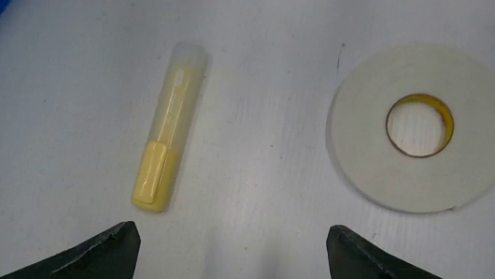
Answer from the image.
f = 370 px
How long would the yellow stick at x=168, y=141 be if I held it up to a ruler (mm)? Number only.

118

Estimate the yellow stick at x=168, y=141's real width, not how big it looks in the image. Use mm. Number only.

25

